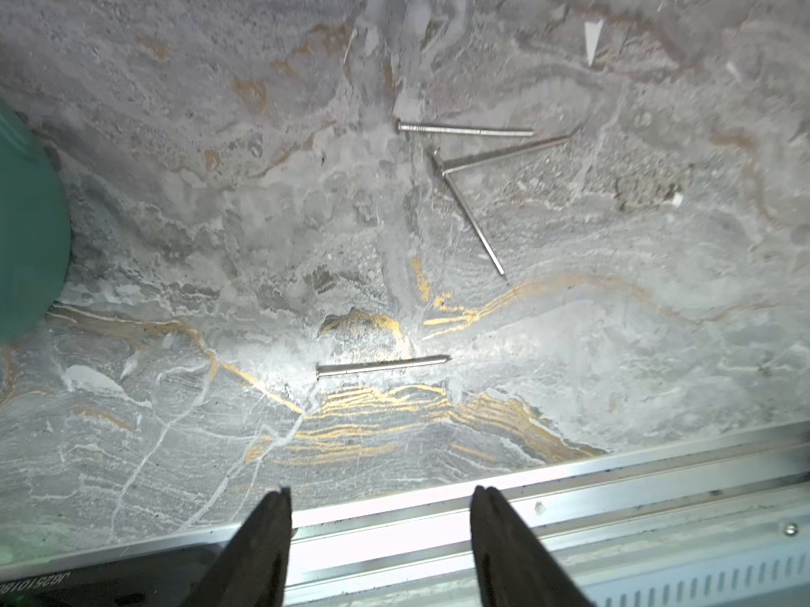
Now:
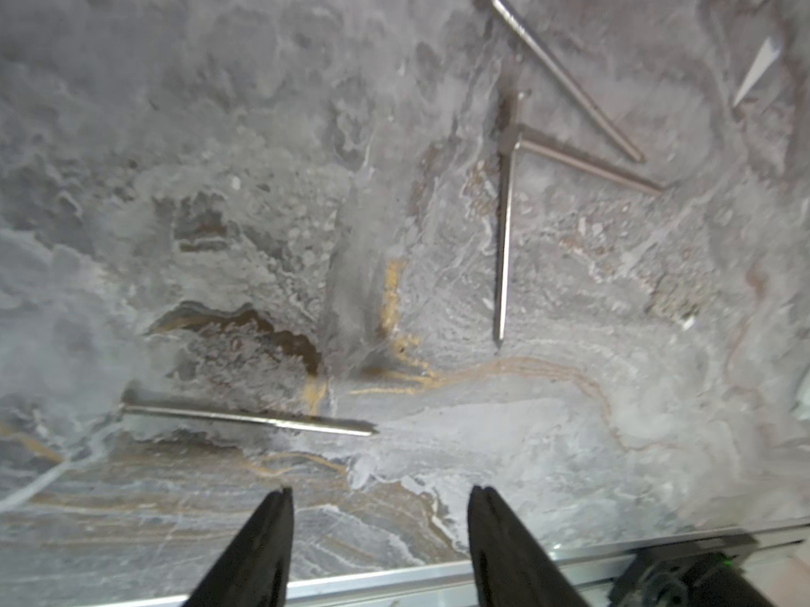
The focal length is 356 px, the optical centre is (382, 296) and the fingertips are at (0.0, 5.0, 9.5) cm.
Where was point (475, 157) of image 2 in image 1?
[431, 189]
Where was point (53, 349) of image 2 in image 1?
[286, 356]
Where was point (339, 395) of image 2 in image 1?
[418, 342]
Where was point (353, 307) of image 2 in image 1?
[403, 290]
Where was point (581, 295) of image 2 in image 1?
[551, 223]
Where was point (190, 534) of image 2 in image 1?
[370, 449]
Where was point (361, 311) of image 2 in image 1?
[408, 290]
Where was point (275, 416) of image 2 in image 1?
[388, 364]
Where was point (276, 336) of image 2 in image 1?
[371, 319]
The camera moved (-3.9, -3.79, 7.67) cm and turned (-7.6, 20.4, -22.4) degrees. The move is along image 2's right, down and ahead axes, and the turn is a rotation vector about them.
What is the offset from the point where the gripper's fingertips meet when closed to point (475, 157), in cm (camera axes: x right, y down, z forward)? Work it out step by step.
Same point in image 1: (431, 189)
Lens distortion: small
Corrected for the turn = (431, 189) rotated by (7.6, -20.4, 22.4) degrees = (354, 140)
Parallax in x = 354 − 475 = -121 px
Pixels from centre = 354 − 382 = -28 px
Depth = (focal length × move right − pixels from centre × move ahead) ÷ parallax = (356 × (-3.9) − (-28) × 7.67) ÷ (-121) = (-1388.4 − (-214.76)) ÷ (-121) = -1173.64 ÷ (-121) = 9.7 cm
Right of the camera ≈ 2.6 cm
Down from the camera ≈ -3.6 cm
Offset = (right, down, depth) − fingertips = (2.6, -3.6, 9.7) − (0.0, 5.0, 9.5) = (2.6, -8.6, 0.2) cm
Between the fingers? no
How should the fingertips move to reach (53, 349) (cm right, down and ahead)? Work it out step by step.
Same point in image 1: (286, 356)
Lens distortion: small
Corrected for the turn = (286, 356) rotated by (7.6, -20.4, 22.4) degrees = (123, 239)
Parallax in y = 239 − 349 = -110 px
Pixels from centre = 239 − 296 = -57 px
Depth = (focal length × move down − pixels from centre × move ahead) ÷ parallax = (356 × (-3.79) − (-57) × 7.67) ÷ (-110) = (-1349.24 − (-437.19)) ÷ (-110) = -912.05 ÷ (-110) = 8.3 cm
Right of the camera = (x − centre x) × depth ÷ focal length = (53 − 382) × 8.3 ÷ 356 = -7.7 cm
Down from the camera = (y − centre y) × depth ÷ focal length = (349 − 296) × 8.3 ÷ 356 = 1.2 cm
Offset = (right, down, depth) − fingertips = (-7.7, 1.2, 8.3) − (0.0, 5.0, 9.5) = (-7.7, -3.8, -1.2) cm
Between the fingers? no
